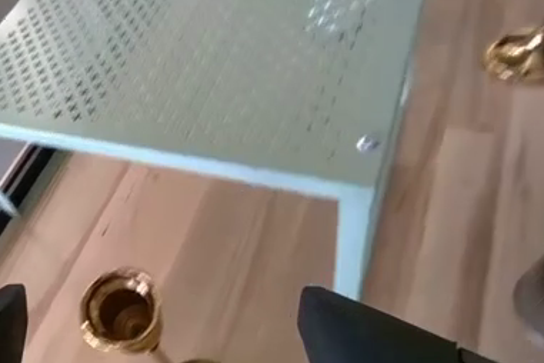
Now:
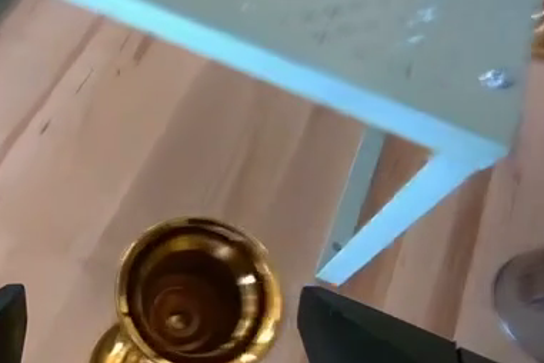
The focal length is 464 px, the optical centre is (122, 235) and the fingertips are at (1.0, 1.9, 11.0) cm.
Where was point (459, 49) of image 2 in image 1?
[340, 128]
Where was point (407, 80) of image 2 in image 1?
[299, 157]
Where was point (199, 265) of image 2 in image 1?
[133, 297]
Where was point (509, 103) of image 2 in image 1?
[376, 157]
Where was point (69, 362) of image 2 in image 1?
out of view
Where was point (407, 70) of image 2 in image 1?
[297, 150]
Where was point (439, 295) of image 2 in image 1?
[458, 317]
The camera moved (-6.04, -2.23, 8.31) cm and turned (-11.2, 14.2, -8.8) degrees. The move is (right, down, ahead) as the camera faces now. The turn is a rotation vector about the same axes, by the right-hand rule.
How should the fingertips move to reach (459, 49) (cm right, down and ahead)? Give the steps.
Same point in image 1: (340, 128)
Lens distortion: small
Corrected for the turn = (340, 128) rotated by (11.2, -14.2, 8.8) degrees = (240, 67)
Parallax in x = 240 - 459 = -219 px
Pixels from centre = 240 - 122 = 118 px
Depth = (focal length × move right - pixels from centre × move ahead) / parallax = (464 × (-6.04) - 118 × 8.31) / (-219) = (-2802.56 - 980.58) / (-219) = -3783.14 / (-219) = 17.3 cm
Right of the camera = (x - centre x) × depth / focal length = (459 - 122) × 17.3 / 464 = 12.6 cm
Down from the camera = (y - centre y) × depth / focal length = (49 - 235) × 17.3 / 464 = -6.9 cm
Offset = (right, down, depth) - fingertips = (12.6, -6.9, 17.3) - (1.0, 1.9, 11.0) = (11.6, -8.8, 6.3) cm
Is that point where the fingertips would close? no
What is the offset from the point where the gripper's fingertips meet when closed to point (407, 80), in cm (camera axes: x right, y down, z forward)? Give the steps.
Same point in image 1: (299, 157)
Lens distortion: small
Corrected for the turn = (299, 157) rotated by (11.2, -14.2, 8.8) degrees = (198, 87)
Parallax in x = 198 - 407 = -209 px
Pixels from centre = 198 - 122 = 76 px
Depth = (focal length × move right - pixels from centre × move ahead) / parallax = (464 × (-6.04) - 76 × 8.31) / (-209) = (-2802.56 - 631.56) / (-209) = -3434.12 / (-209) = 16.4 cm
Right of the camera = (x - centre x) × depth / focal length = (407 - 122) × 16.4 / 464 = 10.1 cm
Down from the camera = (y - centre y) × depth / focal length = (80 - 235) × 16.4 / 464 = -5.5 cm
Offset = (right, down, depth) - fingertips = (10.1, -5.5, 16.4) - (1.0, 1.9, 11.0) = (9.1, -7.4, 5.4) cm
Is that point where the fingertips would close? no
